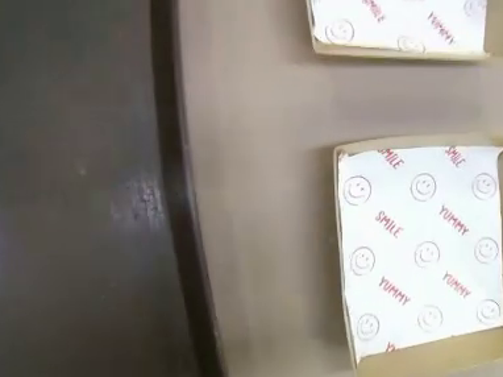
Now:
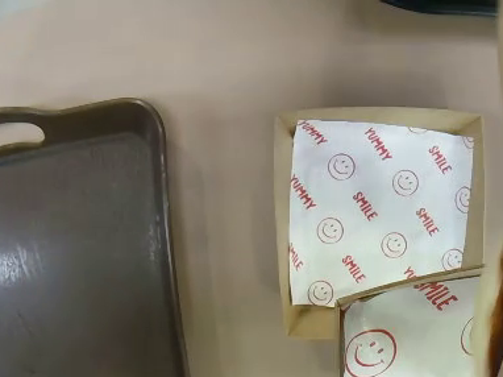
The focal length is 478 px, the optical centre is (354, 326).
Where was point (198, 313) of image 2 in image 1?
[188, 63]
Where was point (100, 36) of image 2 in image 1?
out of view
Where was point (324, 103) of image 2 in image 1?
out of view
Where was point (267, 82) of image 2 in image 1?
out of view
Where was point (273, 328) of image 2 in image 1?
[282, 75]
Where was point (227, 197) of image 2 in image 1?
out of view
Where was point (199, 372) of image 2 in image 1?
[187, 139]
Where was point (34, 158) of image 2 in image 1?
out of view
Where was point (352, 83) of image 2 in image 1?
out of view
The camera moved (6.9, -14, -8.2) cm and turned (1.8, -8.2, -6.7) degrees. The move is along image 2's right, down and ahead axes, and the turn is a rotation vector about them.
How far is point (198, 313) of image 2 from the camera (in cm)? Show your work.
In image 1: (188, 63)
Lens distortion: too large to triangulate
Estimated depth ≈ 32.9 cm
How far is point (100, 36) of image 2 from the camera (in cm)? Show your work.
In image 1: out of view, so can't triangulate
Estimated depth ≈ 26.3 cm
